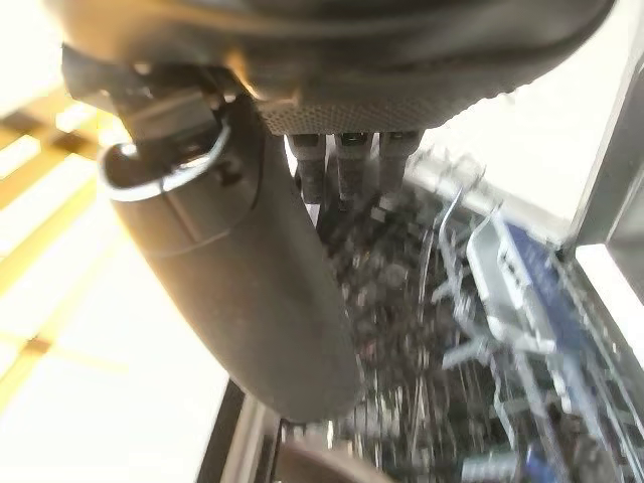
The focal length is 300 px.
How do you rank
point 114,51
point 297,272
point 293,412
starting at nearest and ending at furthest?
point 114,51
point 297,272
point 293,412

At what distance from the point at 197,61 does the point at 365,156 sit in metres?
0.085

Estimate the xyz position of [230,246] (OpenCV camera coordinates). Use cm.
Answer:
(-1.7, -0.1, 5.6)

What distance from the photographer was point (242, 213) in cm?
5.4

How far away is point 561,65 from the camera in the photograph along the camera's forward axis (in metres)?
0.418

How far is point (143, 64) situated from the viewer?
0.045 meters

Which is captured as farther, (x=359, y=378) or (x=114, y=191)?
(x=359, y=378)

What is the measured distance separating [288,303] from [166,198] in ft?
0.104

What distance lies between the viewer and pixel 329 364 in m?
0.082

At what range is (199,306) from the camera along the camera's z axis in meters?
0.065

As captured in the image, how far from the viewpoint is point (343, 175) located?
0.139m

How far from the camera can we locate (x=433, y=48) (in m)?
0.049

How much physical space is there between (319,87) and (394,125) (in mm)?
29

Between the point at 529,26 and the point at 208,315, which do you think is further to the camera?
the point at 208,315

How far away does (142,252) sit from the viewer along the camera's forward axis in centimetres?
6.1

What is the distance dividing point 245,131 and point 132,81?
0.018 m

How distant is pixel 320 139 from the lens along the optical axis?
0.366ft

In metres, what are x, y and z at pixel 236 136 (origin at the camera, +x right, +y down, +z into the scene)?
(-0.014, -0.020, 0.051)

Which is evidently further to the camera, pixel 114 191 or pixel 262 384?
pixel 262 384

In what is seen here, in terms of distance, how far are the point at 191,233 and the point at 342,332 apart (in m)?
0.048

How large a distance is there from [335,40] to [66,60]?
4.2 centimetres

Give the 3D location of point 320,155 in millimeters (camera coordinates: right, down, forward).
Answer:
(0, -38, 120)

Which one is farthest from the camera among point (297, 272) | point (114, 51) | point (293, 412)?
point (293, 412)
